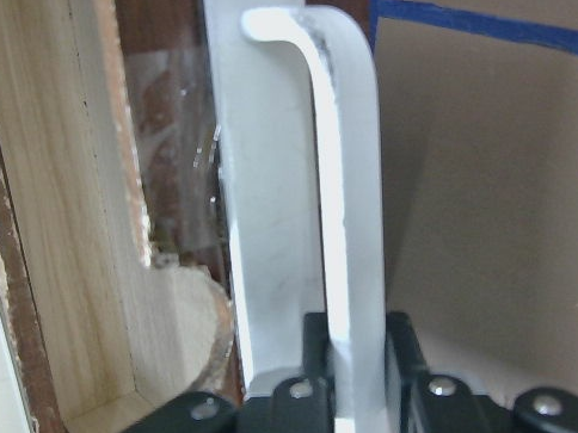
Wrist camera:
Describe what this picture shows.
A close-up of black gripper fingers around a pale metallic bar handle, with an open wooden compartment on the left and a brown surface with blue tape on the right.
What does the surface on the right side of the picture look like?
A plain brown, cardboard-like surface
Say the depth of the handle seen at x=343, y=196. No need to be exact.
~12 cm
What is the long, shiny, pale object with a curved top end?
It is a bar-shaped handle.
